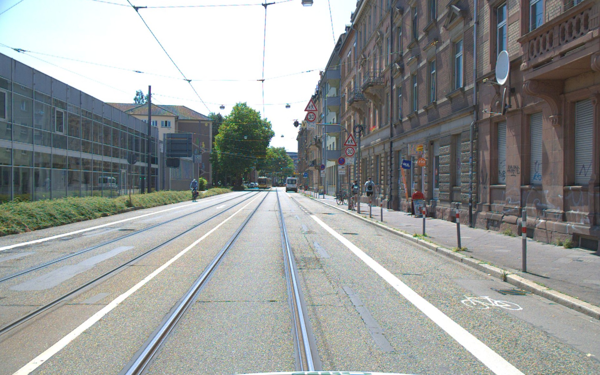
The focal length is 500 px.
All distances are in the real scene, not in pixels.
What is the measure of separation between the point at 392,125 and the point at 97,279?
80.6ft

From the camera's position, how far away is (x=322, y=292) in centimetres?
703

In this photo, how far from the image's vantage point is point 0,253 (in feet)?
34.4

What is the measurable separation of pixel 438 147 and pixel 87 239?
15.2m

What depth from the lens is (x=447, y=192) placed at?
808 inches

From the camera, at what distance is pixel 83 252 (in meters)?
10.6

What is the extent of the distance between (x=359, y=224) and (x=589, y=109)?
9717 mm

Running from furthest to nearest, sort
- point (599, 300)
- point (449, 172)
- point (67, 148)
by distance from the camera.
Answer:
point (67, 148)
point (449, 172)
point (599, 300)

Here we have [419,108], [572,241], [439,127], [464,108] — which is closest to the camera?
[572,241]

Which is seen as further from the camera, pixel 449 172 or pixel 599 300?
pixel 449 172

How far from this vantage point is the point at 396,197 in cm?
2980

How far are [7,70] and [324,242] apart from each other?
1952 cm

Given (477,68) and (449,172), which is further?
(449,172)

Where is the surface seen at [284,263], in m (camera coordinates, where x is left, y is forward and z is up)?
(0.38, 9.58, -1.43)

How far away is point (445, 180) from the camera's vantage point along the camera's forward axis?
20791 mm

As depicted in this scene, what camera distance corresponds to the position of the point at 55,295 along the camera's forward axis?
6.56 meters

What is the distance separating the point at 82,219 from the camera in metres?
20.2

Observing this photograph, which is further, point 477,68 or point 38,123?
point 38,123

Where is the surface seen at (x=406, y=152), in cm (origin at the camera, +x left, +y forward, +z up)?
(-544, 2704, 166)

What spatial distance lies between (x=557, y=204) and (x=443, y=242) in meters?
2.93

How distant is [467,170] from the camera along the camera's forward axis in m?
18.6

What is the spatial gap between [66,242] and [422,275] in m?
8.65

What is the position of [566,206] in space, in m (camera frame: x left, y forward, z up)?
(-6.39, 12.32, -0.51)
